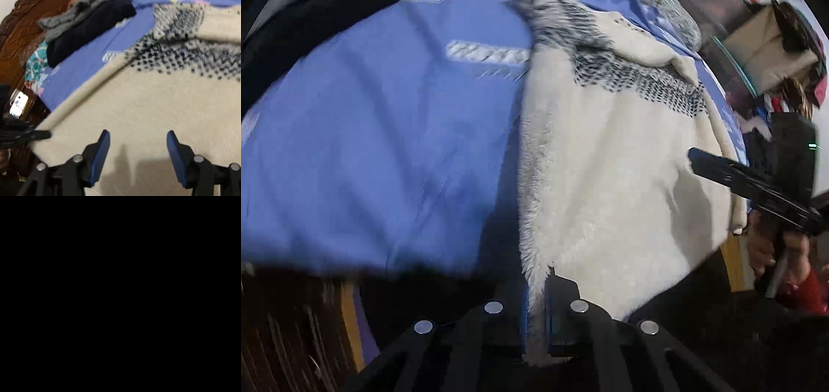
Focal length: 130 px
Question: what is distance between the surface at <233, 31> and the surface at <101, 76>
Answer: Straight-line distance, the surface at <233, 31> to the surface at <101, 76>: 0.253 m.

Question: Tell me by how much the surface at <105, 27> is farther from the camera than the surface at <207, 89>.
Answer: Depth-wise, the surface at <105, 27> exceeds the surface at <207, 89> by 0.336 m.

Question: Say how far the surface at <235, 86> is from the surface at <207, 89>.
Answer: The estimated distance from the surface at <207, 89> to the surface at <235, 86> is 0.046 m.

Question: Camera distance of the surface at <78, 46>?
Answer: The camera sees the surface at <78, 46> at a depth of 0.531 m.

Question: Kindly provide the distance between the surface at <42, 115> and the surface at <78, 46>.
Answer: The surface at <42, 115> and the surface at <78, 46> sit about 0.425 m from each other.

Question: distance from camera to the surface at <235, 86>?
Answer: The surface at <235, 86> is at a depth of 0.131 m.

